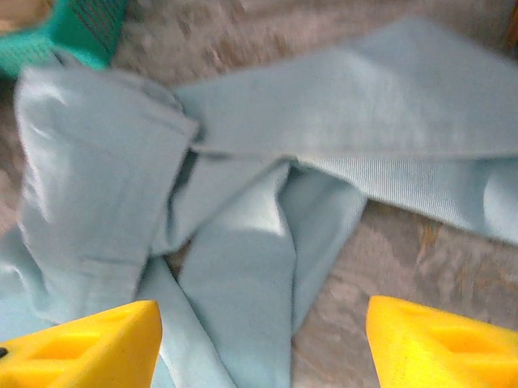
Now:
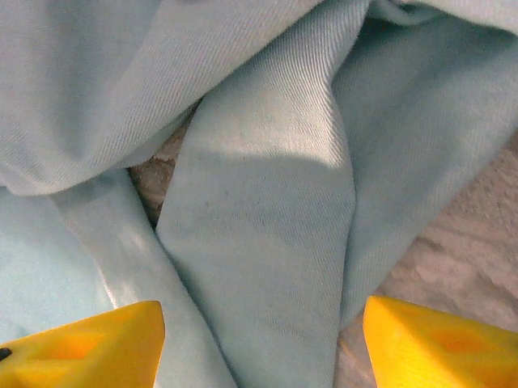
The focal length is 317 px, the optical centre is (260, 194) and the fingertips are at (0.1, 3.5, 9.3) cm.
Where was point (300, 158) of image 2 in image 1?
[264, 232]
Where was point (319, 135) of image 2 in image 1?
[273, 220]
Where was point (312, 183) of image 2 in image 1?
[271, 245]
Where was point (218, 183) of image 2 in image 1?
[219, 249]
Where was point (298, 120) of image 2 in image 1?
[262, 213]
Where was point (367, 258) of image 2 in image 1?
[303, 286]
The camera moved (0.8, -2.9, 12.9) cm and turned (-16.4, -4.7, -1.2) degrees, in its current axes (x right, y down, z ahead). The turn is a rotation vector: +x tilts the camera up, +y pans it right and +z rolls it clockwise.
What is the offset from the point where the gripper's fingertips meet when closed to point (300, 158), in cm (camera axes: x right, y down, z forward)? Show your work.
Match in image 1: (264, 232)
Lens distortion: small
With the camera's turn undone = (264, 232) rotated by (16.4, 4.7, 1.2) degrees = (291, 141)
Parallax in y = 141 - 158 = -17 px
Pixels from centre = 141 - 194 = -53 px
Depth = (focal length * move down - pixels from centre * move ahead) / parallax = (317 * (-2.9) - (-53) * 12.9) / (-17) = (-919.3 - (-683.7)) / (-17) = -235.6 / (-17) = 13.9 cm
Right of the camera = (x - centre x) * depth / focal length = (300 - 260) * 13.9 / 317 = 1.8 cm
Down from the camera = (y - centre y) * depth / focal length = (158 - 194) * 13.9 / 317 = -1.6 cm
From the fingertips = (right, down, depth) - fingertips = (1.8, -1.6, 13.9) - (0.1, 3.5, 9.3) = (1.7, -5.1, 4.6) cm
Would closing now pinch that exact spot? no
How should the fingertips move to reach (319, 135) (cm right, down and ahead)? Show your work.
Match in image 1: (273, 220)
Lens distortion: small
With the camera's turn undone = (273, 220) rotated by (16.4, 4.7, 1.2) degrees = (300, 129)
Parallax in x = 300 - 319 = -19 px
Pixels from centre = 300 - 260 = 40 px
Depth = (focal length * move right - pixels from centre * move ahead) / parallax = (317 * 0.8 - 40 * 12.9) / (-19) = (253.6 - 516) / (-19) = -262.4 / (-19) = 13.8 cm
Right of the camera = (x - centre x) * depth / focal length = (319 - 260) * 13.8 / 317 = 2.6 cm
Down from the camera = (y - centre y) * depth / focal length = (135 - 194) * 13.8 / 317 = -2.6 cm
From the fingertips = (right, down, depth) - fingertips = (2.6, -2.6, 13.8) - (0.1, 3.5, 9.3) = (2.5, -6.1, 4.5) cm
Would closing now pinch that exact spot? no
